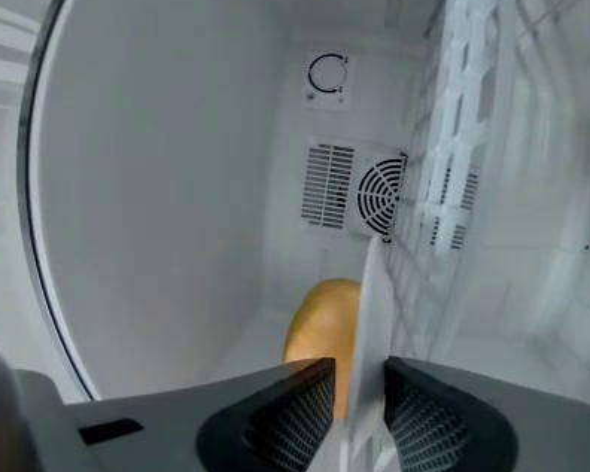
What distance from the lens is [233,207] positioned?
0.200 m

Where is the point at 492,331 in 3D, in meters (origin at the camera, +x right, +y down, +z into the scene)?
(0.255, 0.130, 0.208)

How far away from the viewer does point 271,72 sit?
0.199 m

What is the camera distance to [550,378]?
0.400 feet

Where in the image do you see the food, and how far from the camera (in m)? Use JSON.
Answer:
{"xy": [322, 323], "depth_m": 0.127}

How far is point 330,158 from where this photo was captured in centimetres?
22.6

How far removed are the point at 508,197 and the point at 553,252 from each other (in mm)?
108

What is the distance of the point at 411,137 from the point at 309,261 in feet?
0.570

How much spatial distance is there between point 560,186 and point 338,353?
316 mm

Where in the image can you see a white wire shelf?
(480,137)

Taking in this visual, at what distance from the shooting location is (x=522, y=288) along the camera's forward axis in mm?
187

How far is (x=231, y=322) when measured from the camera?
0.713 feet

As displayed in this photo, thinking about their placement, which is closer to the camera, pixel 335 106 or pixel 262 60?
pixel 262 60

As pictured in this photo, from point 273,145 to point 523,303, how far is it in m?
0.369

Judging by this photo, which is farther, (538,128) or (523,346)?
(523,346)

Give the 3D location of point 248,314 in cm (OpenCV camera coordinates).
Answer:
(-5.5, 8.7, 25.0)

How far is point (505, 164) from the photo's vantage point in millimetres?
170

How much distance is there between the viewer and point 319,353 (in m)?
0.122
